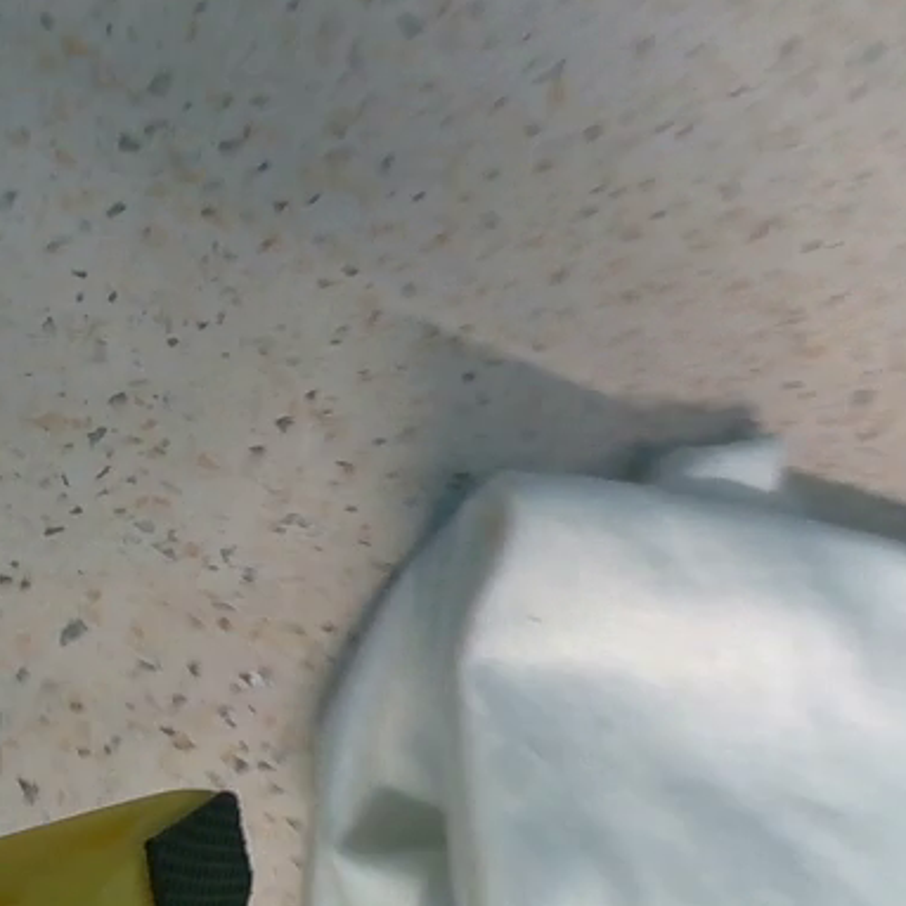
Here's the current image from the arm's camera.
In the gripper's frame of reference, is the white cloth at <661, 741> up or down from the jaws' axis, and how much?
Move the gripper 1.9 in down.
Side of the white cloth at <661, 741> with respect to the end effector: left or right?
From what I can see, right.
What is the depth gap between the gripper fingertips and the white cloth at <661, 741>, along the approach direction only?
2.8 in more.
